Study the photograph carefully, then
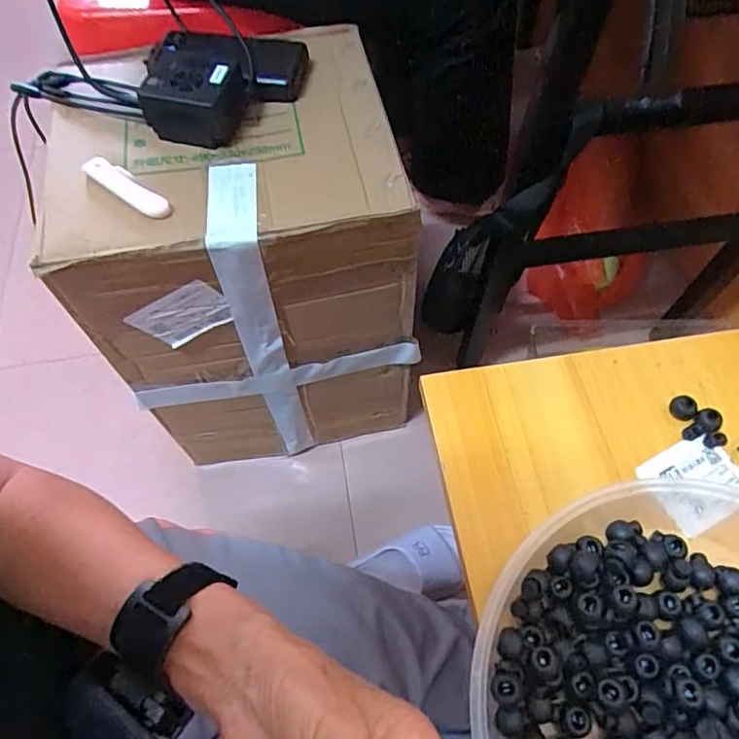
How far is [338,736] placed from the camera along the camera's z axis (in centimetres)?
21.4

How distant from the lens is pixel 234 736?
241 millimetres

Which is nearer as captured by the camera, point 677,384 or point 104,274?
point 677,384

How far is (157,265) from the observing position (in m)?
0.477

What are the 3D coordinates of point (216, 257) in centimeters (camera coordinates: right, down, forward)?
(-13.1, -9.6, 47.5)

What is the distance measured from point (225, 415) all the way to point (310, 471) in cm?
20.7

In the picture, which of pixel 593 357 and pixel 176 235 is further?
pixel 176 235

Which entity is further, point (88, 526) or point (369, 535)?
point (369, 535)

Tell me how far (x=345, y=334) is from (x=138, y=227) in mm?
252

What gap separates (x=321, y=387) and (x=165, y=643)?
0.487 m

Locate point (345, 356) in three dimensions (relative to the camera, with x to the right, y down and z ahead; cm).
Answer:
(-2.9, -1.6, 68.2)

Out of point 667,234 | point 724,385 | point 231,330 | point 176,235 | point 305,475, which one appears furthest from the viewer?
point 305,475

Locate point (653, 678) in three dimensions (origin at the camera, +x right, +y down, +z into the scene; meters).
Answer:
(0.145, 0.157, 0.282)

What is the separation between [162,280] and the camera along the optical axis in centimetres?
49.5

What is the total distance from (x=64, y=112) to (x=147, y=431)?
0.580 meters

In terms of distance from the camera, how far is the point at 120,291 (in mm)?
495

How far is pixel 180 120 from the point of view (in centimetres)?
49.7

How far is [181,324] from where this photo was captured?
21.88 inches

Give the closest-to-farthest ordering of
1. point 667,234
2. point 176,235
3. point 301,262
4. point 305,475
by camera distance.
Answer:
point 176,235 < point 301,262 < point 667,234 < point 305,475

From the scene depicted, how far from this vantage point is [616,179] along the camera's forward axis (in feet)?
1.999

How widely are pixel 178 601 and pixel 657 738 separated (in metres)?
0.241

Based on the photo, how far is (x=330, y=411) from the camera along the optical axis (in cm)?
80.9

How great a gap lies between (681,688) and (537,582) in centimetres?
7.9
